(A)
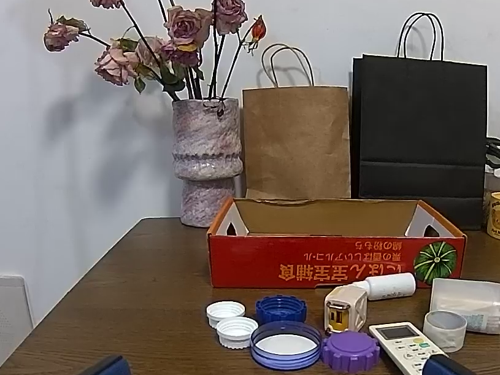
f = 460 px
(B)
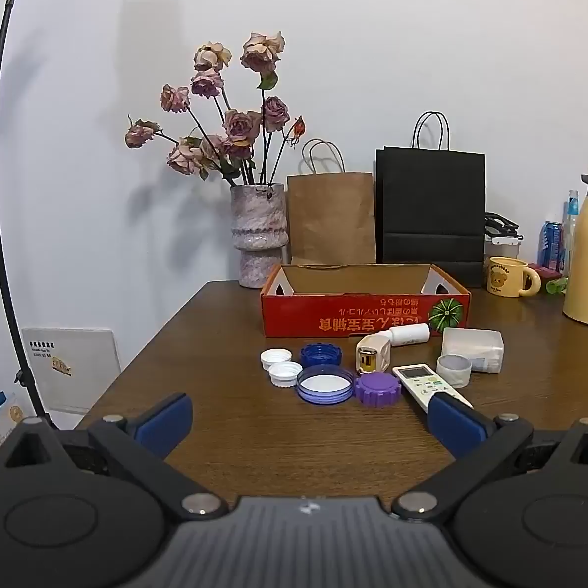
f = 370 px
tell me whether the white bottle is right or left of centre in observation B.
right
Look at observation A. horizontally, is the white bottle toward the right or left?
right
